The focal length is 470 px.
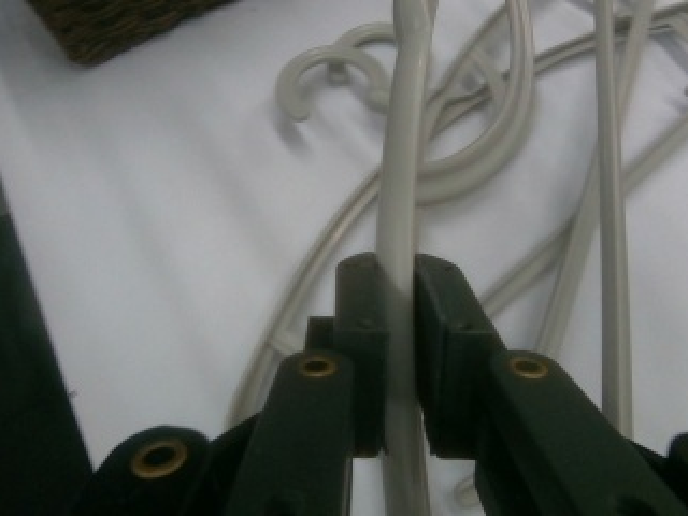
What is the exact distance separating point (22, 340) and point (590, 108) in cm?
40.0

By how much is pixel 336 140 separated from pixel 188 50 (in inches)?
5.09

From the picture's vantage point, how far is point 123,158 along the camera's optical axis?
28.4cm

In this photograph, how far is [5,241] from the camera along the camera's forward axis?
38.9 centimetres

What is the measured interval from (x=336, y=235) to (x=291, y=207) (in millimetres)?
32

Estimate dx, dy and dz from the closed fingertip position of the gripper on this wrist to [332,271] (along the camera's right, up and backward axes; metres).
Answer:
(-0.016, -0.001, -0.132)

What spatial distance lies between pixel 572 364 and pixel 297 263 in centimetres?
14.3

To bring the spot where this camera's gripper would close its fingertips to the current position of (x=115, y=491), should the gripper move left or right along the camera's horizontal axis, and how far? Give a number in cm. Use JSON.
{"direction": "left", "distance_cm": 3.6}

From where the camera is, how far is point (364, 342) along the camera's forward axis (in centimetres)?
7.8

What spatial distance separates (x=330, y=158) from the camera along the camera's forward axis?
0.898ft

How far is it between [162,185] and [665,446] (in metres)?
0.286

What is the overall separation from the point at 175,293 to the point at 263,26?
7.70 inches

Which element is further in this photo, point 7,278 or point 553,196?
point 7,278

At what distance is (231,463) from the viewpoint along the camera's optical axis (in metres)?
0.063

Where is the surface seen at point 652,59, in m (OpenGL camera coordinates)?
(0.192, 0.124, -0.287)

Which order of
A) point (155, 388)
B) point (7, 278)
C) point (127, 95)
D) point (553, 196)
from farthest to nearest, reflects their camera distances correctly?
point (7, 278) > point (127, 95) > point (553, 196) > point (155, 388)

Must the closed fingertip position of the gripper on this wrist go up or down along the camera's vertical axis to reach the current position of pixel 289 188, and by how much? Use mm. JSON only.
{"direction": "up", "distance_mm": 46}

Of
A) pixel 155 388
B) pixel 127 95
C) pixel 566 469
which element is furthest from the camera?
pixel 127 95

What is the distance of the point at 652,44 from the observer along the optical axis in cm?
29.2

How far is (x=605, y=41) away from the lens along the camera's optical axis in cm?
29.1

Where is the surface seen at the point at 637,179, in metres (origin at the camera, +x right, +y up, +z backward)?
(0.161, 0.043, -0.252)

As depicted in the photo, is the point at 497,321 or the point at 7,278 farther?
the point at 7,278

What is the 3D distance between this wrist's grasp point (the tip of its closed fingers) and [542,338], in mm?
142

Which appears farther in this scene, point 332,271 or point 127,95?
point 127,95

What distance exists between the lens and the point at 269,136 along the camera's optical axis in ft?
0.928

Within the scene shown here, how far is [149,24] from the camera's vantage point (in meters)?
0.311

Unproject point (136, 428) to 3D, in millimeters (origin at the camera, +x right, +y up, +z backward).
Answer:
(-97, -80, -220)
